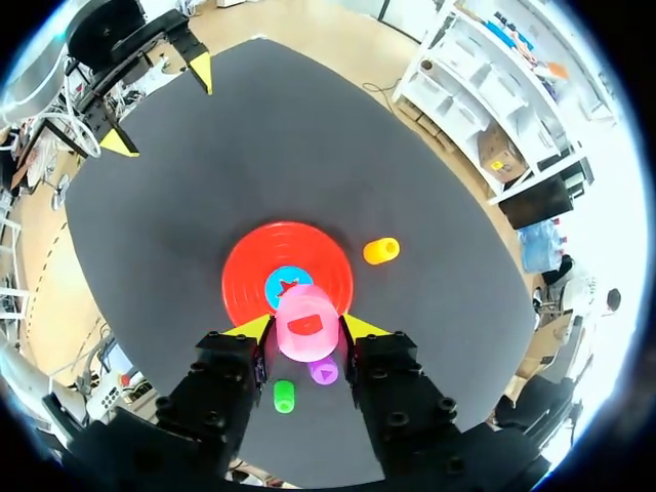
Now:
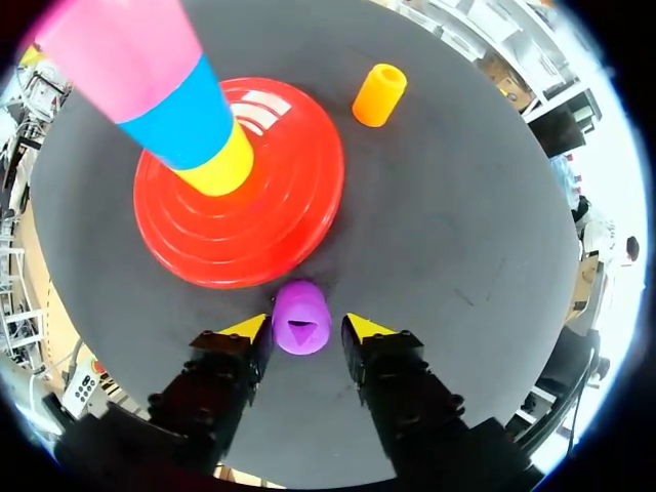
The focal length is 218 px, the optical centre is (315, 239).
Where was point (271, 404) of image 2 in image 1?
[294, 414]
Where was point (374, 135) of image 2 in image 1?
[375, 271]
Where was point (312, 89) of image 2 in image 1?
[343, 233]
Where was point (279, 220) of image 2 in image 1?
hidden
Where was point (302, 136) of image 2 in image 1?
[337, 280]
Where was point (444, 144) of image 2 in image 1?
[418, 272]
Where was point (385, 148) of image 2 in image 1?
[380, 279]
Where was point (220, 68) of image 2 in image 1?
[281, 195]
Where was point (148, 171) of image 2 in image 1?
[238, 279]
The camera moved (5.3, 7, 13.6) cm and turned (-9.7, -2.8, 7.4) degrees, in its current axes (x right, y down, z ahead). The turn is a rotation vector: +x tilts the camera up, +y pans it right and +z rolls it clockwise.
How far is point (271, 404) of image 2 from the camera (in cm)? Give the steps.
Match in image 1: (294, 414)
Lens distortion: too large to triangulate
Depth by eye ≈ 14.8 cm
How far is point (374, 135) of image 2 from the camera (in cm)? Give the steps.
Match in image 1: (375, 271)
Lens distortion: too large to triangulate
Depth by eye ≈ 16.4 cm
